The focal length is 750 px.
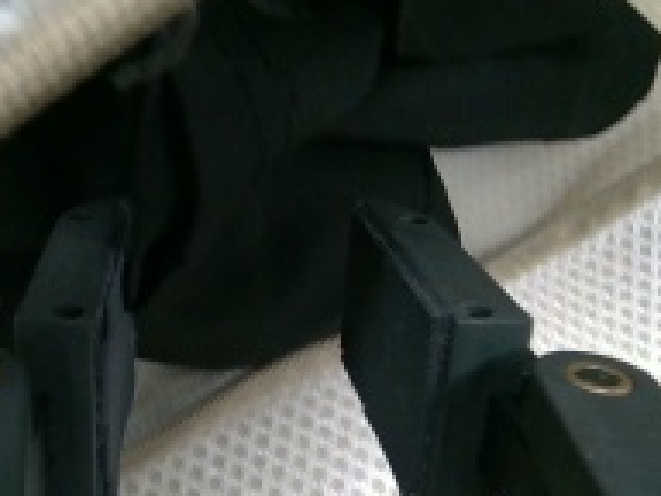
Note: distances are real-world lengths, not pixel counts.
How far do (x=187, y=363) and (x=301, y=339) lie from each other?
0.02m

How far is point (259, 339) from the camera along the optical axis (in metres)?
0.15

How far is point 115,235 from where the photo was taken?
0.304ft

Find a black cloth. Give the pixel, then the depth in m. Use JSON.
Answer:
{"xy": [359, 56], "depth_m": 0.148}

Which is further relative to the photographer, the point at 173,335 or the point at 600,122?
the point at 600,122

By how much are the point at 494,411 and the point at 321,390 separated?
0.08m

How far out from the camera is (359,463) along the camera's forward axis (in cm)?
15.4

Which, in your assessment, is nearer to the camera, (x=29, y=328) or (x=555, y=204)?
(x=29, y=328)

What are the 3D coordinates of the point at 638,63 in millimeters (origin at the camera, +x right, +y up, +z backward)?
(71, 43, -192)

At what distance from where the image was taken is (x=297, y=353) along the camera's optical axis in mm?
150

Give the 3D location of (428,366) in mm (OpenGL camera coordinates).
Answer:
(10, -12, -81)

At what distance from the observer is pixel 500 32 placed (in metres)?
0.17

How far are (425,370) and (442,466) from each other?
11mm

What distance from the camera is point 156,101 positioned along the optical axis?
0.13 m

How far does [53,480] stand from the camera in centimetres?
7.5

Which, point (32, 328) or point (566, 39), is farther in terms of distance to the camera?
point (566, 39)

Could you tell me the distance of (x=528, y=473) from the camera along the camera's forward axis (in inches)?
2.97

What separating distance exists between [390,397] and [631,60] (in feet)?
0.43
